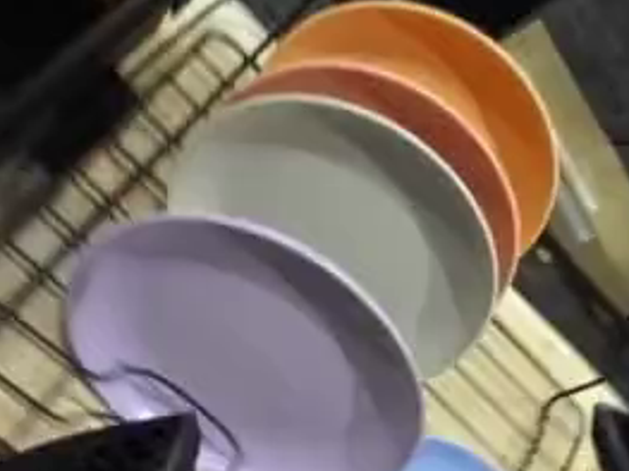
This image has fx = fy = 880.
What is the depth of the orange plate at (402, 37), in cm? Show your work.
Actual size ≈ 14.8 cm
Opposite edges: (324, 12), (555, 181)
Apparent size = √((555 - 324)² + (181 - 12)²) = 286 px
Depth = focal length × actual size / apparent size = 880 × 14.8 / 286 = 45.5 cm
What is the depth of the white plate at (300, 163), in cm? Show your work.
Actual size ≈ 16.1 cm
Opposite edges: (211, 120), (492, 302)
Apparent size = √((492 - 211)² + (302 - 120)²) = 335 px
Depth = focal length × actual size / apparent size = 880 × 16.1 / 335 = 42.3 cm
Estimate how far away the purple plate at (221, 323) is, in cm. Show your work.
Actual size ≈ 16.1 cm
Opposite edges: (94, 244), (400, 469)
Apparent size = √((400 - 94)² + (469 - 244)²) = 380 px
Depth = focal length × actual size / apparent size = 880 × 16.1 / 380 = 37.3 cm
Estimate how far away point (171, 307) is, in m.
0.38
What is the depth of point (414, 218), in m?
0.43
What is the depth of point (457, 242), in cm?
42.9
